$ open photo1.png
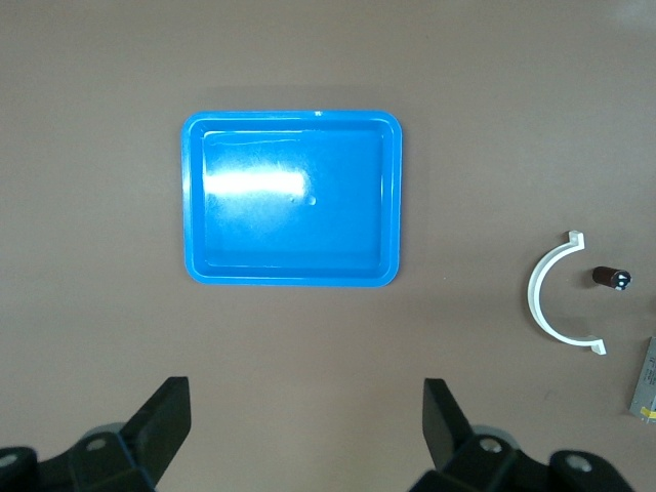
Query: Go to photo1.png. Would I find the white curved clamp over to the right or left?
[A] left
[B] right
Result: B
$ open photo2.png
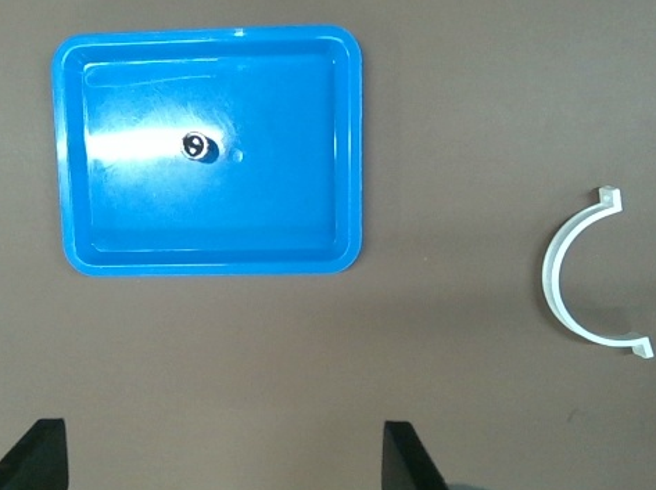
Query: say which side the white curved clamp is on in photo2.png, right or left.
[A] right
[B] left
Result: A
